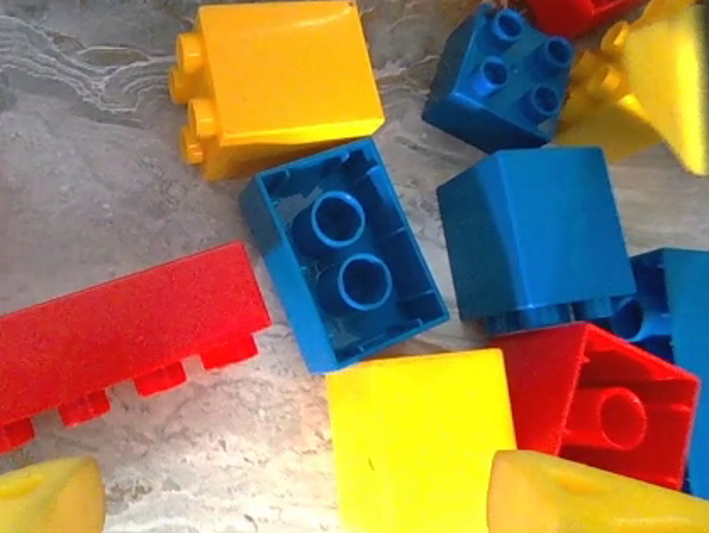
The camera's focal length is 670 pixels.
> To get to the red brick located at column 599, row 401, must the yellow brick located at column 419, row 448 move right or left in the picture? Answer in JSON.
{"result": "right"}
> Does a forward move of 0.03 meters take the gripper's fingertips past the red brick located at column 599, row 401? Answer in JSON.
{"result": false}
